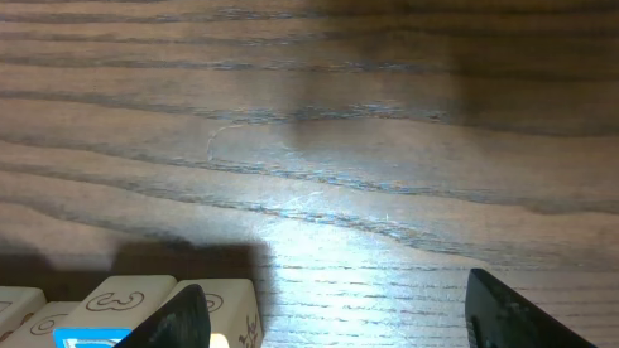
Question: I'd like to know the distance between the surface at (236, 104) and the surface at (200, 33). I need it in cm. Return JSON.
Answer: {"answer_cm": 2.4}

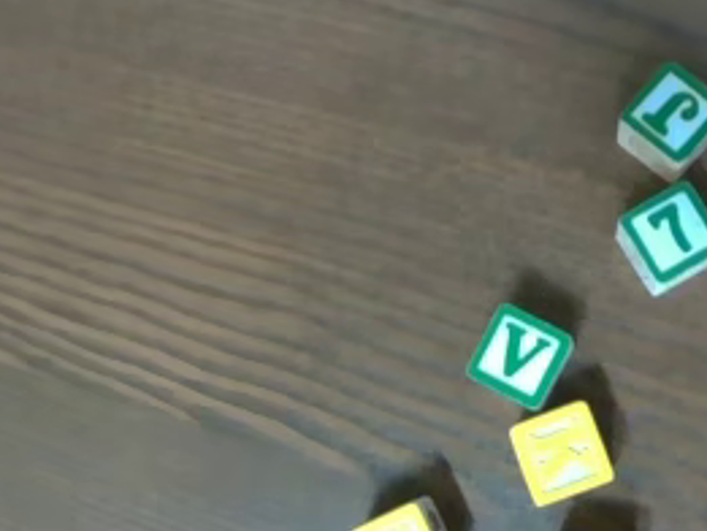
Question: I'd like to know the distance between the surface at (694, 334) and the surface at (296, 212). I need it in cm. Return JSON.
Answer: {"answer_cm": 17.2}

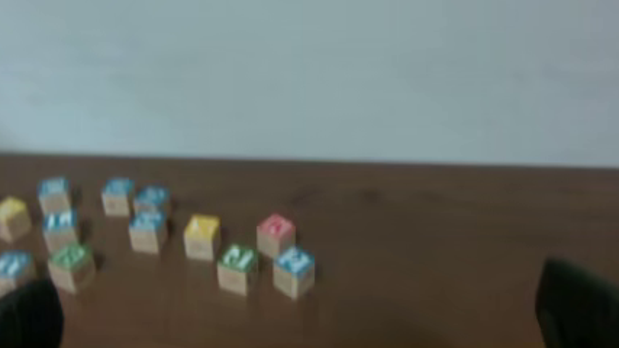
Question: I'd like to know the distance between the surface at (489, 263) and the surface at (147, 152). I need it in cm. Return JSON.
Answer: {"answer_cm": 46.3}

